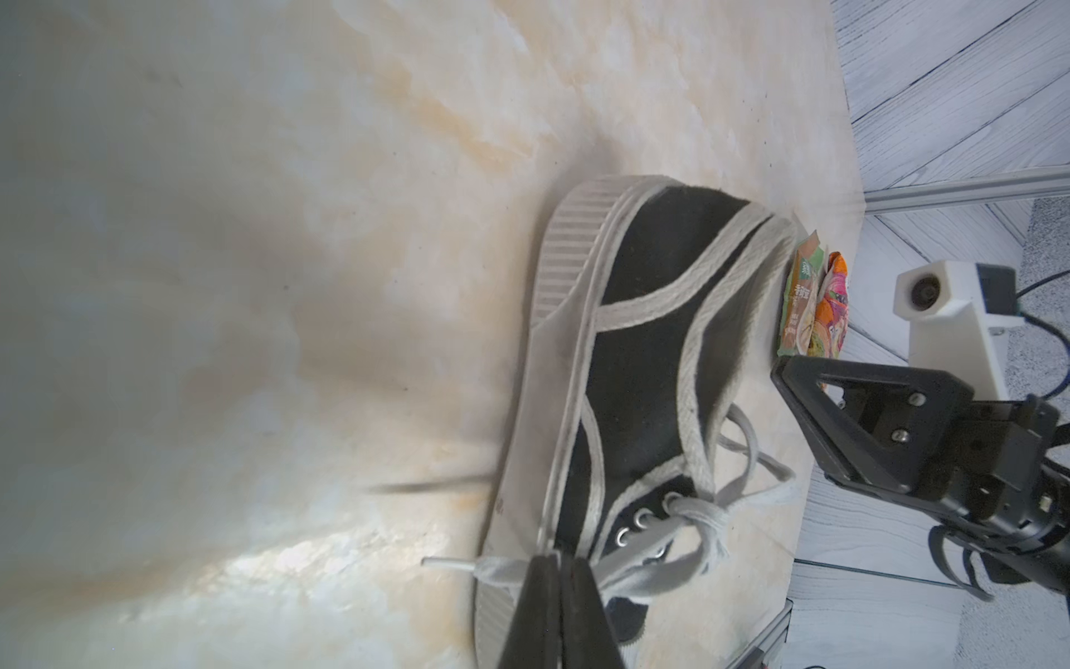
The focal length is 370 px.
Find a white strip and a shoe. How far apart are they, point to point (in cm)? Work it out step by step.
White strip: pixel (630, 312), depth ≈ 12.8 cm
Shoe: pixel (663, 258), depth ≈ 12.9 cm
Gap across the image ≈ 2.1 cm
Depth gap = 12.9 − 12.8 = 0.1 cm
Distance = √(gap across the image² + depth gap²) = √(2.1² + 0.1²) = 2.1 cm
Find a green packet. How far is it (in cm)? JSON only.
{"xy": [804, 280], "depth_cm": 40.5}
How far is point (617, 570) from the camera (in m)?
0.123
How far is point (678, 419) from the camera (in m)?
0.138
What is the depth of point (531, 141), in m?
0.149
